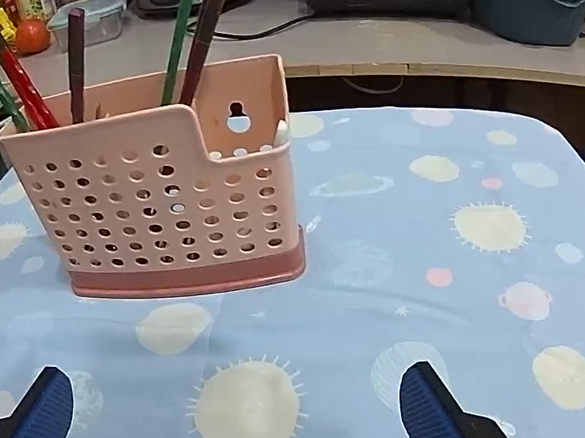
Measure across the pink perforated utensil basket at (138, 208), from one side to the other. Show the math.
True size ≈ 16.1 cm
Edges: (136, 76), (167, 296)
Apparent size = √((167 - 136)² + (296 - 76)²) = 222 px
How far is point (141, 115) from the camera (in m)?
0.26
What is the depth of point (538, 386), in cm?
23.7
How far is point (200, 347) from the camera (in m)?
0.31
